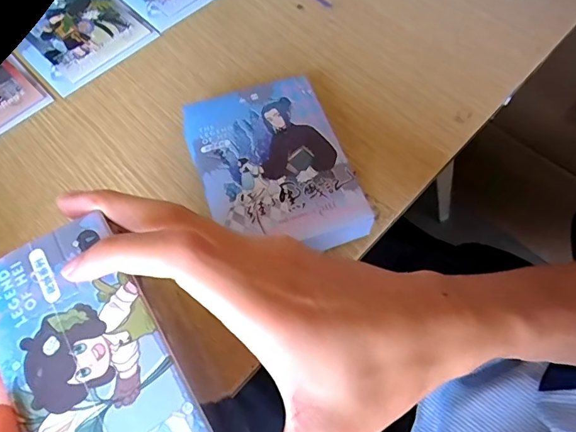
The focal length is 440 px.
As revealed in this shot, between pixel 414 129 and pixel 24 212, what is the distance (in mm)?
328

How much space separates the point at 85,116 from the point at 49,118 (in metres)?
0.03

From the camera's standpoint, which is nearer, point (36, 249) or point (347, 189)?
point (36, 249)

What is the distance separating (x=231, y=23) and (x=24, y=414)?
37.5cm

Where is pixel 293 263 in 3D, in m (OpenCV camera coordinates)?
(0.002, 0.019, 0.182)

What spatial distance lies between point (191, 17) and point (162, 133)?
0.440ft

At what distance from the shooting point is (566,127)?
2.381 ft

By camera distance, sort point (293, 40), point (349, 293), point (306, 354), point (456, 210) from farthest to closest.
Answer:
1. point (456, 210)
2. point (293, 40)
3. point (349, 293)
4. point (306, 354)

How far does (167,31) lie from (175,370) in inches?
13.90

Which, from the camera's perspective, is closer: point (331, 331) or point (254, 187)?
point (331, 331)

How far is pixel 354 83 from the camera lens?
40.1 centimetres

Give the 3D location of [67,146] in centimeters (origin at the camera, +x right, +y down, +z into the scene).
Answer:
(-18.6, -5.9, 36.7)

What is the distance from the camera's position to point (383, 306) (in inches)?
7.44

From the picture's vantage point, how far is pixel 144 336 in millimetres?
166

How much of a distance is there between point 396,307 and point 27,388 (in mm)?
143

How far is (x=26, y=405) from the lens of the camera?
0.15 metres

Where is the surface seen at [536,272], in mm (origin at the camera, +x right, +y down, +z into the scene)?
(159, 36, 284)

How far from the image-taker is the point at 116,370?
6.34 inches

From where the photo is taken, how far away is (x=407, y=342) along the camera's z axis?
7.34 inches

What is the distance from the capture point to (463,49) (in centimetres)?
41.0

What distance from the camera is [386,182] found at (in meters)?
0.36

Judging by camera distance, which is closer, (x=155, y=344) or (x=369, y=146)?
(x=155, y=344)

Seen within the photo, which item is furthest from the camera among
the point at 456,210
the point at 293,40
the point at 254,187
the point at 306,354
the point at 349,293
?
the point at 456,210
